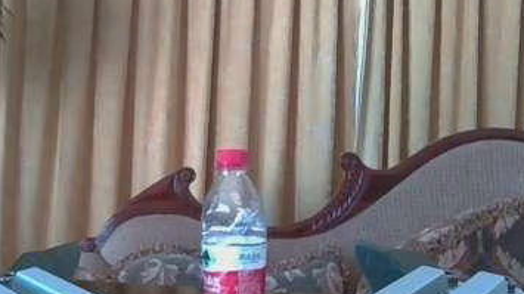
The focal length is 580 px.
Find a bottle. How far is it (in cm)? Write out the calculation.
Location: (233, 231)
Endpoints: (201, 226), (266, 226)
Span in pixels = 266 - 201 = 65 px
True span ≈ 6.3 cm
Depth = focal length × true span / span in pixels = 580 × 6.3 / 65 = 56.2 cm
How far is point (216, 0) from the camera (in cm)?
256.4
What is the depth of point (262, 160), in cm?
252.9
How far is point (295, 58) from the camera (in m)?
2.553
